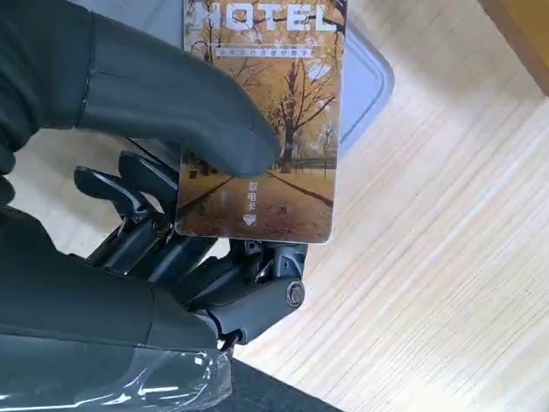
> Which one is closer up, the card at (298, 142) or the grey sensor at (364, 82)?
The card.
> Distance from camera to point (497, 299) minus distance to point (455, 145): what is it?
About 4.7 cm.
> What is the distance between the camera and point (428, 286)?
About 23.1 cm.
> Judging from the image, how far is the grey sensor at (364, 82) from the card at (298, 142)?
About 5.5 cm.
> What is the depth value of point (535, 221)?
About 22.9 cm.
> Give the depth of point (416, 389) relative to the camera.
About 26.3 cm.
